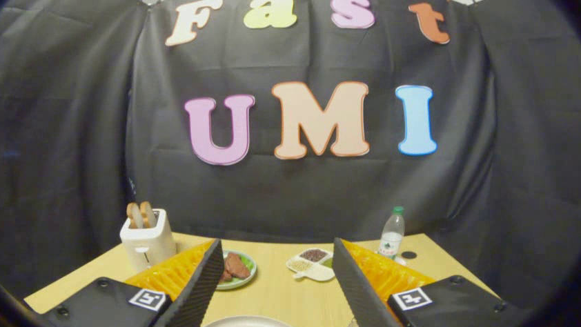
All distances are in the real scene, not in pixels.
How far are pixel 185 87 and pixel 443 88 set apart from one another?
1.06 m

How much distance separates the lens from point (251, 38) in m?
0.76

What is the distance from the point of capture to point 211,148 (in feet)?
2.73

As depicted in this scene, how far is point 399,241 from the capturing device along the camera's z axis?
538 mm

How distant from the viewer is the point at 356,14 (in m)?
0.71

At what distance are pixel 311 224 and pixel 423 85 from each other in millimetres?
767

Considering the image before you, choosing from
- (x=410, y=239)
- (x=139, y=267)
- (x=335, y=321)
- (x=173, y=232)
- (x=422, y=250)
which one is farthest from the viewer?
(x=173, y=232)

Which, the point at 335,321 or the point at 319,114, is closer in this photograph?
the point at 335,321

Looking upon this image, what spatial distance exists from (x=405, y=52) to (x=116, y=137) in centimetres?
134.5

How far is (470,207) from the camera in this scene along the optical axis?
707 mm

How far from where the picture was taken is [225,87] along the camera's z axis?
31.33 inches

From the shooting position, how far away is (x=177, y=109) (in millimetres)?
822

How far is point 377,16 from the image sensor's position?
27.66 inches

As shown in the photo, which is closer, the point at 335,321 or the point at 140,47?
the point at 335,321

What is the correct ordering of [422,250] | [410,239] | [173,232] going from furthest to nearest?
[173,232]
[410,239]
[422,250]

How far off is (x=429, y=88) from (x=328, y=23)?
499 millimetres

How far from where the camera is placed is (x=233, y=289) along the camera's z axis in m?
0.50

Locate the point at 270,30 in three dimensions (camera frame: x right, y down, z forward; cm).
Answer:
(-7.5, -60.9, 75.1)

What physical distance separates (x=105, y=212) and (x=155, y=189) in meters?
0.35

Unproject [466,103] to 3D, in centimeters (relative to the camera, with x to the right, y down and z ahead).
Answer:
(72.0, -27.2, 68.6)

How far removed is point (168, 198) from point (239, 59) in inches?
28.64

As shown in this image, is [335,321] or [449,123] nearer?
[335,321]

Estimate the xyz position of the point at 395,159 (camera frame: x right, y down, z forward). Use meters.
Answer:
(0.391, -0.014, 0.778)
